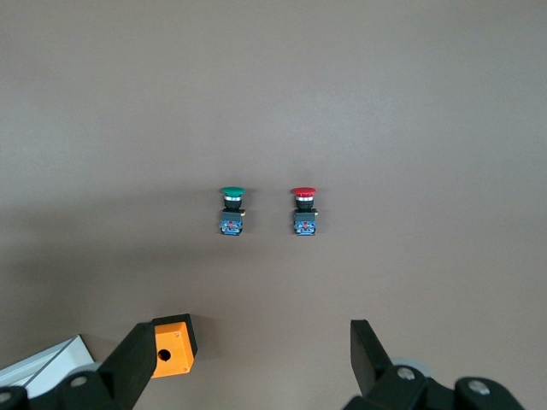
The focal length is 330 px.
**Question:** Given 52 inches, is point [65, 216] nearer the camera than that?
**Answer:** yes

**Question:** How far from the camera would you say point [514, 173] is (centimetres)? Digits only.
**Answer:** 56.4

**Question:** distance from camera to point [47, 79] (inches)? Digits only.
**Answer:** 21.4

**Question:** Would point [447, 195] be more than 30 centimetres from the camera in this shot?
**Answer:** yes

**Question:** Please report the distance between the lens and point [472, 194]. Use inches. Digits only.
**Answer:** 22.4

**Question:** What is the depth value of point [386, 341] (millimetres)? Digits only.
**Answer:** 617

